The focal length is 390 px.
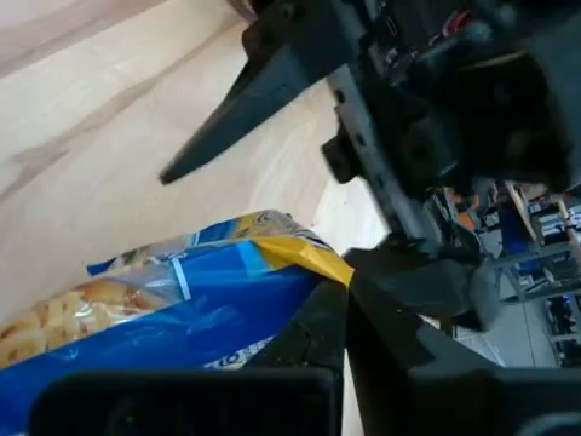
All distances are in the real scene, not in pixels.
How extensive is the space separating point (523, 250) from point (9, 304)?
152.39 inches

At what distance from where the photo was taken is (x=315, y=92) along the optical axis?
499 mm

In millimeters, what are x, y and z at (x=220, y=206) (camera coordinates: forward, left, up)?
(302, 53, 9)

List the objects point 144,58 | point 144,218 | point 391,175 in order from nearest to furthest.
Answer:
1. point 391,175
2. point 144,218
3. point 144,58

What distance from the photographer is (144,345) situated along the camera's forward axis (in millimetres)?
116

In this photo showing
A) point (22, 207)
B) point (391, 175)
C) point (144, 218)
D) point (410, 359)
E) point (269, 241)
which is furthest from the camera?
point (144, 218)

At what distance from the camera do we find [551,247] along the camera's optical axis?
121.80 inches

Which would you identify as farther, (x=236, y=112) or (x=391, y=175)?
(x=391, y=175)

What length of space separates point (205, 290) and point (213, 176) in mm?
203

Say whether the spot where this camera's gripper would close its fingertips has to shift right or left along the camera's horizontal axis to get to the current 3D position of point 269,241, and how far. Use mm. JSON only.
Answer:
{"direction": "left", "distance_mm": 20}

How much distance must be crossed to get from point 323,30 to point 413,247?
9.8cm

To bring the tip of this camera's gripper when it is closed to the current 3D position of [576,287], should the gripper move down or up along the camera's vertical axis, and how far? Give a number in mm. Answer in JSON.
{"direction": "down", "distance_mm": 594}

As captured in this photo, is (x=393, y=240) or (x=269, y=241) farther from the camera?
(x=393, y=240)

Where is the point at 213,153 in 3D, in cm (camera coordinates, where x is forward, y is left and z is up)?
(12.8, 2.5, 2.1)

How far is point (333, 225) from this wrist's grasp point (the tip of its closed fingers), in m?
0.317

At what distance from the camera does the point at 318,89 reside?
0.509 metres

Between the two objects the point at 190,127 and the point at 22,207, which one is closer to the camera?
the point at 22,207

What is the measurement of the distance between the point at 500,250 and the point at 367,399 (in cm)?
416.4

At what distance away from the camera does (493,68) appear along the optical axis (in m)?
0.127

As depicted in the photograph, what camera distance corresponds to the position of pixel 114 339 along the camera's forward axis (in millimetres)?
117

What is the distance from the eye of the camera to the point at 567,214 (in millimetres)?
3156

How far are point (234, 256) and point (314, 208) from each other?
293 millimetres

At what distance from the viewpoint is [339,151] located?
17.8 cm

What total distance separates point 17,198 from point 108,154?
5.9 cm

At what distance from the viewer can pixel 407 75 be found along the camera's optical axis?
14.8cm

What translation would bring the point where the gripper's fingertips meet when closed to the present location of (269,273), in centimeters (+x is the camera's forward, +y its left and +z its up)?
(0.4, 2.0, 0.3)

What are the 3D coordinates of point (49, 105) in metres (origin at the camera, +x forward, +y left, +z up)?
(0.224, 0.136, 0.063)
